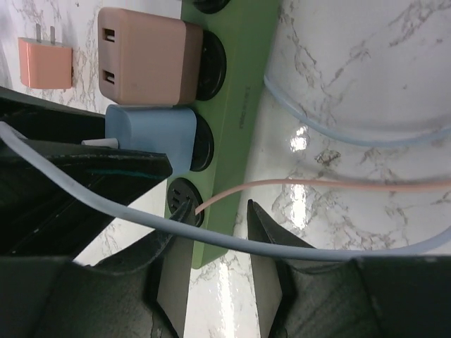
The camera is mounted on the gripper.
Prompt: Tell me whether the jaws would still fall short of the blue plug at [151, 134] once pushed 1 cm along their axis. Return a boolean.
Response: True

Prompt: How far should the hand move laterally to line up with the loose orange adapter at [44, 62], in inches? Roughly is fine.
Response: left: 7

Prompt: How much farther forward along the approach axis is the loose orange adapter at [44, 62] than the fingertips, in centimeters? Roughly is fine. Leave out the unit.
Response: 17

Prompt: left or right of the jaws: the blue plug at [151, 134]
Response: left

